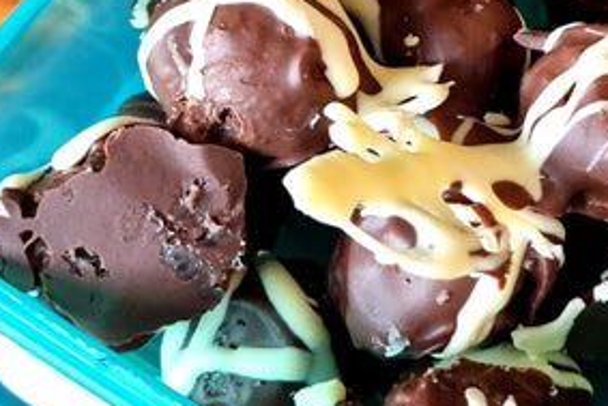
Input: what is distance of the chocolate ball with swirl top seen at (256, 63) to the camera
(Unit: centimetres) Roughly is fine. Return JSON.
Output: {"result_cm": 35}
